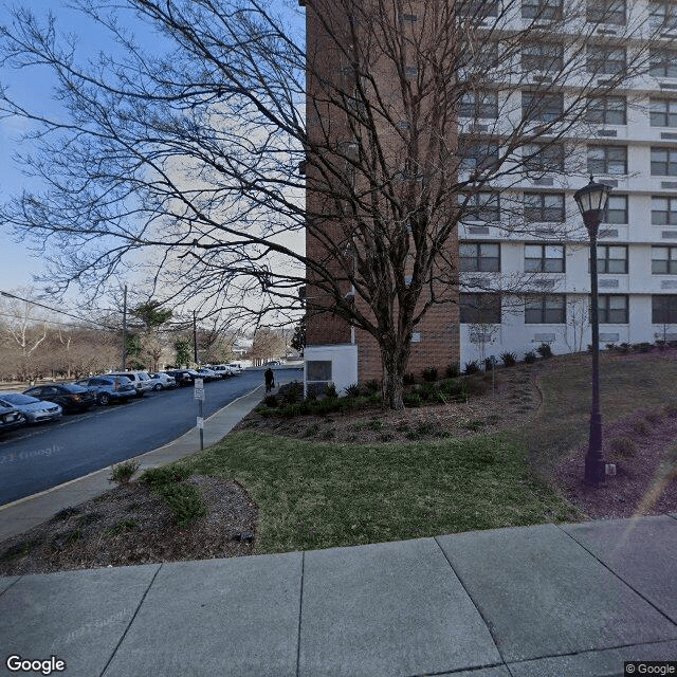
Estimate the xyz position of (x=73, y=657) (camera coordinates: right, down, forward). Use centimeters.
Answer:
(-181, 218, 265)

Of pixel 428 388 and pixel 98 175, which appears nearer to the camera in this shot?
pixel 98 175

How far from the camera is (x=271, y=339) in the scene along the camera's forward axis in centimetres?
1256

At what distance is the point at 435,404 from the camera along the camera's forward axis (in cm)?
1032

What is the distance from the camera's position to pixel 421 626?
109 inches

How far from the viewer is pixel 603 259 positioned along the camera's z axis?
2197 cm

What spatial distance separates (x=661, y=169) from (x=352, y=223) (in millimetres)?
23358

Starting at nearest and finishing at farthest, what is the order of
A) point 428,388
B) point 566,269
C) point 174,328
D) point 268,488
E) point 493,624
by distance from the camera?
1. point 493,624
2. point 268,488
3. point 174,328
4. point 428,388
5. point 566,269

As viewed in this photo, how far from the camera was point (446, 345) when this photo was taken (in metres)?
18.3

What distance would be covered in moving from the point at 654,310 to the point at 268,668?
27.3 m

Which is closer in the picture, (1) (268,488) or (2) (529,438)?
(1) (268,488)

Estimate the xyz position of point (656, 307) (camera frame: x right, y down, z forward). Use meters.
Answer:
(18.26, -1.79, 22.20)

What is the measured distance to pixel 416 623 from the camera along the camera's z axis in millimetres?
2793

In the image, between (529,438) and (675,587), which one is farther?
(529,438)

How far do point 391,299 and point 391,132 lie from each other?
536cm

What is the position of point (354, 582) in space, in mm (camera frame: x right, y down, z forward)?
(140, 2089, 3311)

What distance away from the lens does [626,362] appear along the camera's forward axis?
14.4 metres

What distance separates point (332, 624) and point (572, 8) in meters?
11.8

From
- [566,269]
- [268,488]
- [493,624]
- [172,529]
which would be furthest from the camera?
[566,269]

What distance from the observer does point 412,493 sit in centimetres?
502

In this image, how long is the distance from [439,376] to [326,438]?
10892 mm

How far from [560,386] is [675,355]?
762cm

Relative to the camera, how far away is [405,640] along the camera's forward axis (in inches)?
104
